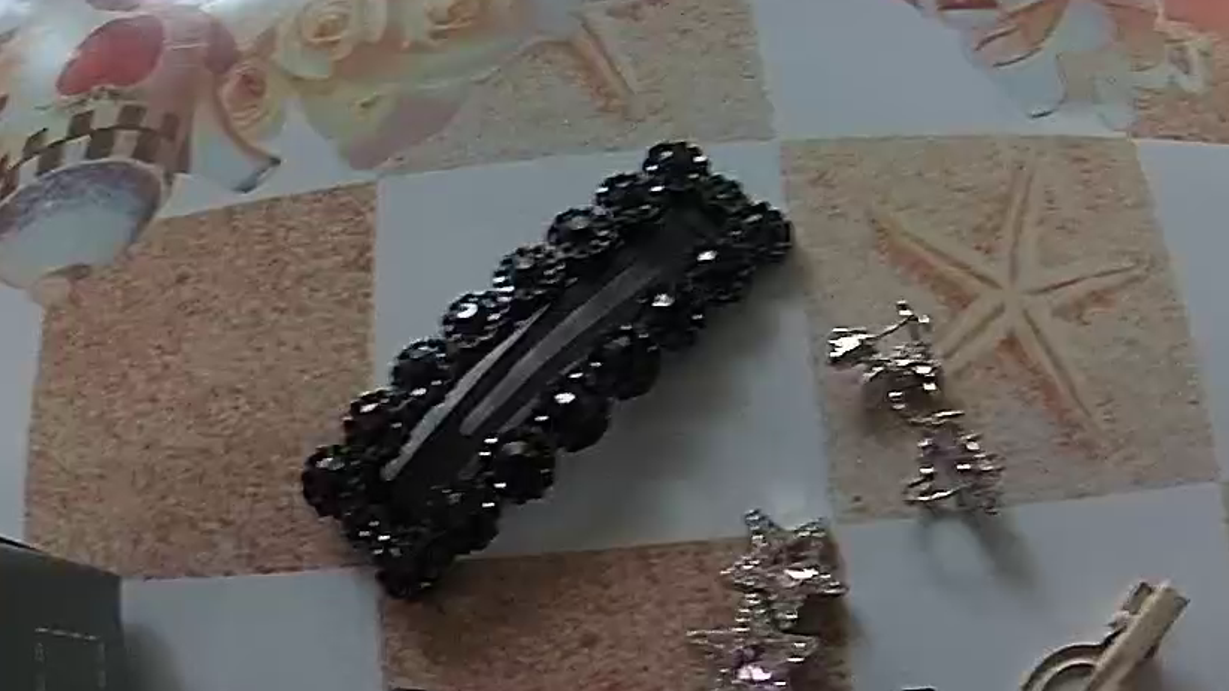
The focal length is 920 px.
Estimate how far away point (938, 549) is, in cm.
12.9
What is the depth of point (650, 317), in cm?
13.0
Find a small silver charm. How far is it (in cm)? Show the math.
Pixel: (895, 363)
Opposite edges: (875, 333), (963, 511)
Size in pixels = √((963 − 875)² + (511 − 333)²) = 199 px
True size ≈ 3.0 cm
Depth = focal length × true size / size in pixels = 920 × 3.0 / 199 = 13.9 cm
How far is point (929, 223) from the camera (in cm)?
14.0
